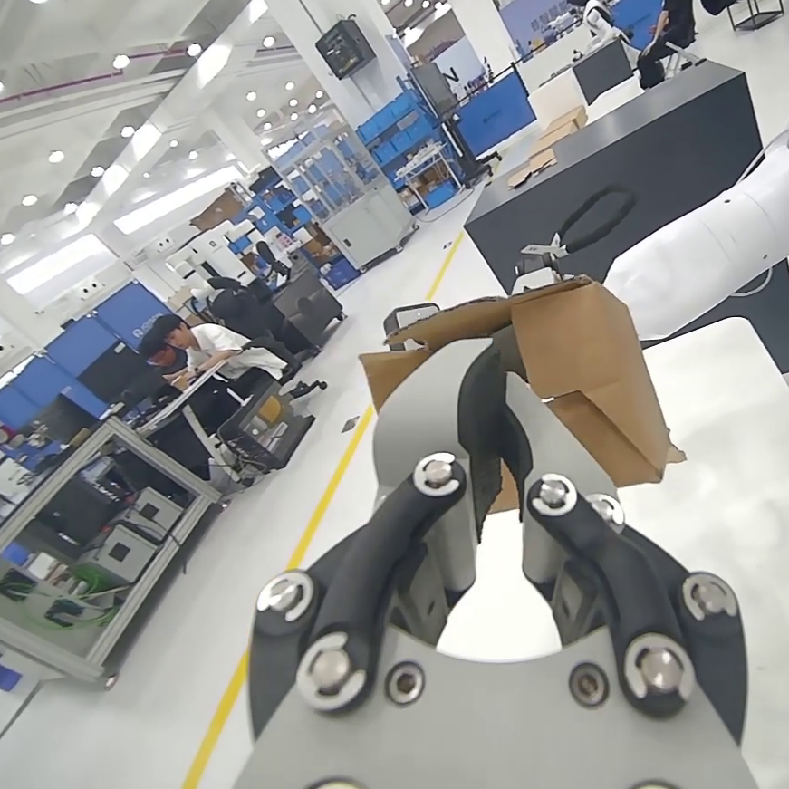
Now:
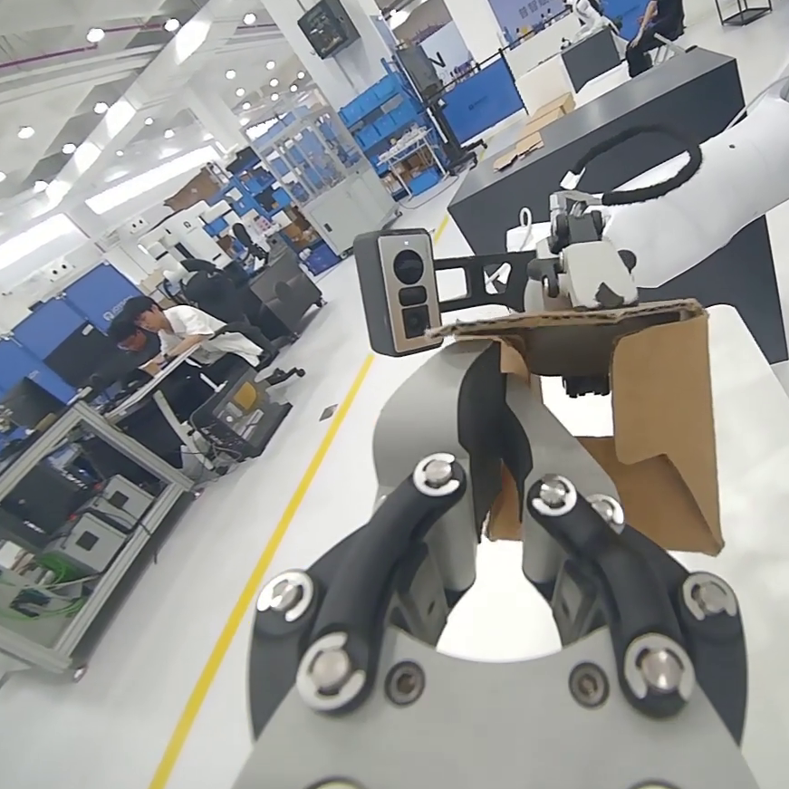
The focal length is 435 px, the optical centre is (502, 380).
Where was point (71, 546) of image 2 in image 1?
[103, 557]
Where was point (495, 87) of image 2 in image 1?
[509, 100]
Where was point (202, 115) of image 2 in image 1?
[225, 136]
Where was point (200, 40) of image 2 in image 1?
[222, 63]
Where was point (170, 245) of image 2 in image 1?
[197, 264]
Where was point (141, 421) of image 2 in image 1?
[171, 435]
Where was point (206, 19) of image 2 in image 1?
[227, 43]
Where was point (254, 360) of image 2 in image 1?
[277, 374]
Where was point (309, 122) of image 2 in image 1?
[328, 141]
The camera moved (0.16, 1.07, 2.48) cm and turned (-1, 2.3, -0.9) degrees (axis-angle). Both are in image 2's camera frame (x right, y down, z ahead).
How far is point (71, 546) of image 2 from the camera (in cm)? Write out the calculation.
Match in image 1: (103, 557)
Lens distortion: too large to triangulate
Estimated depth ≈ 213.7 cm
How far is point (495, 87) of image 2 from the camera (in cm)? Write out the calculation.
Match in image 1: (509, 100)
Lens distortion: small
Corrected for the turn = (509, 100) rotated by (1, -2.3, 0.9) degrees = (496, 89)
Disparity in y = 89 - 87 = 2 px, too small to triangulate
Estimated depth ≈ 513.1 cm
